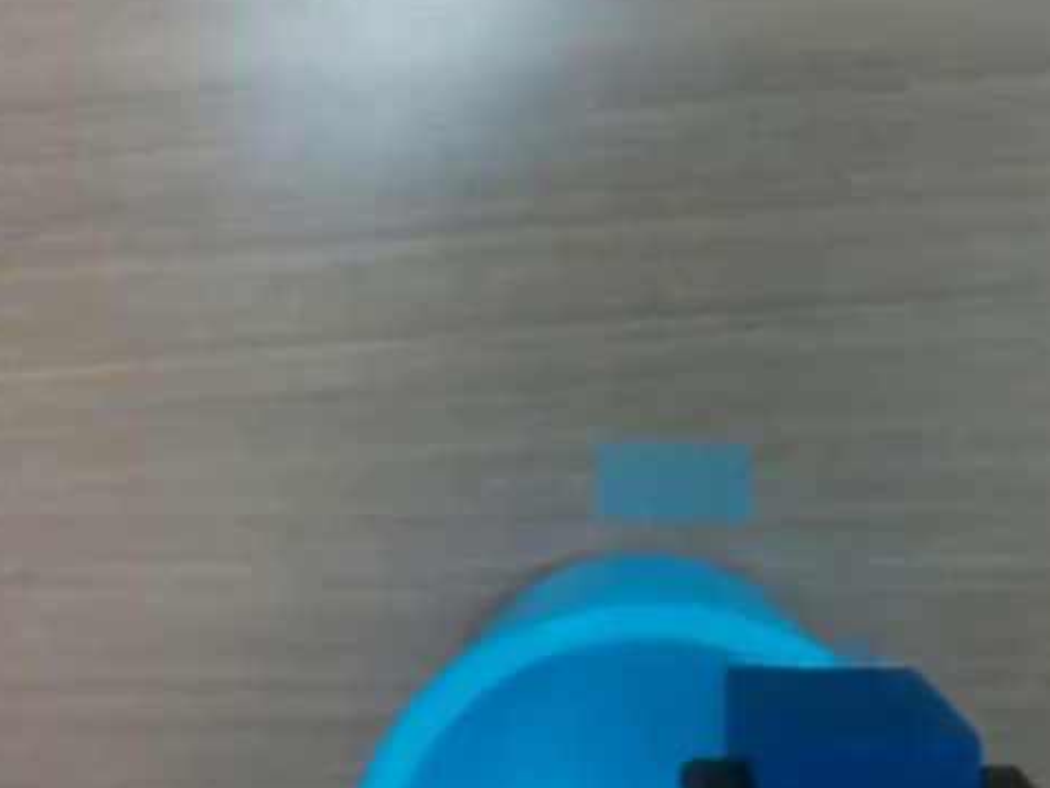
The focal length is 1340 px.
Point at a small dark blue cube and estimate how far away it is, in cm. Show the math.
Position in the image: (845, 771)
Edges: (755, 785), (982, 785)
Apparent size = 982 - 755 = 227 px
True size ~ 2.5 cm
Depth = focal length * true size / apparent size = 1340 * 2.5 / 227 = 14.8 cm
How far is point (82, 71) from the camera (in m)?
0.281
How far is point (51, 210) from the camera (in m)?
0.284
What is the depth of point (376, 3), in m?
0.278
